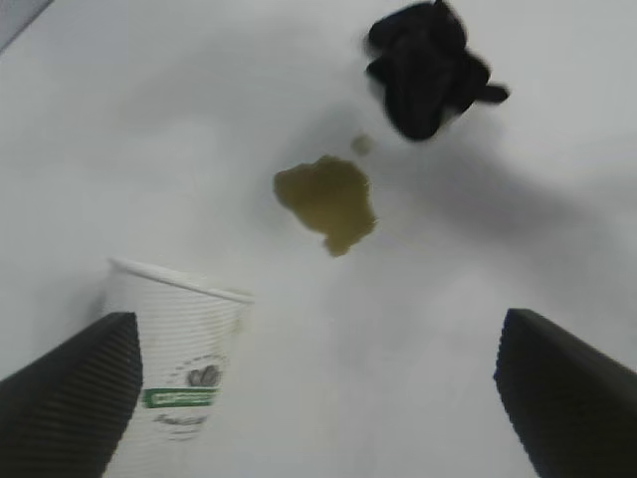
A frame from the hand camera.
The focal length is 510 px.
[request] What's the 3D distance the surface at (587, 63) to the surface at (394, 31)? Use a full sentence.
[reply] The Euclidean distance from the surface at (587, 63) to the surface at (394, 31) measures 15.6 centimetres.
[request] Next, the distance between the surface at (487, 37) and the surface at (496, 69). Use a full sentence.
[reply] A straight line from the surface at (487, 37) to the surface at (496, 69) would be 2.7 centimetres long.
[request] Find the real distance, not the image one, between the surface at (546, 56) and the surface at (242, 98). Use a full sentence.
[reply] The surface at (242, 98) lies at a distance from the surface at (546, 56) of about 24.1 centimetres.
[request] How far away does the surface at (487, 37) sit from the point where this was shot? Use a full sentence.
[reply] The camera sees the surface at (487, 37) at a depth of 40.7 centimetres.
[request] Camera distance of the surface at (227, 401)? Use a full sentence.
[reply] The estimated depth of the surface at (227, 401) from the camera is 35.0 centimetres.
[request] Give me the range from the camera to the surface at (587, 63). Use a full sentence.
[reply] The z-distance from the camera to the surface at (587, 63) is 40.3 centimetres.
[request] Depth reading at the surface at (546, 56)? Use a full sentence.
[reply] The range from the camera to the surface at (546, 56) is 40.4 centimetres.
